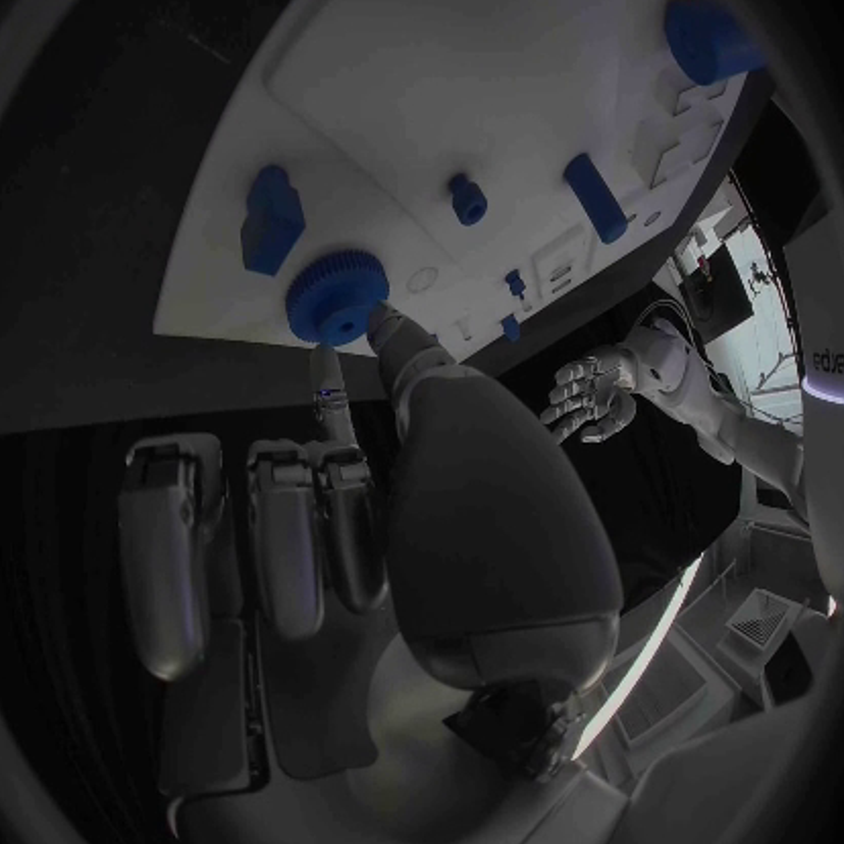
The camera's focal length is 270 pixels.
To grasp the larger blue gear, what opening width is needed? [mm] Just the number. 55
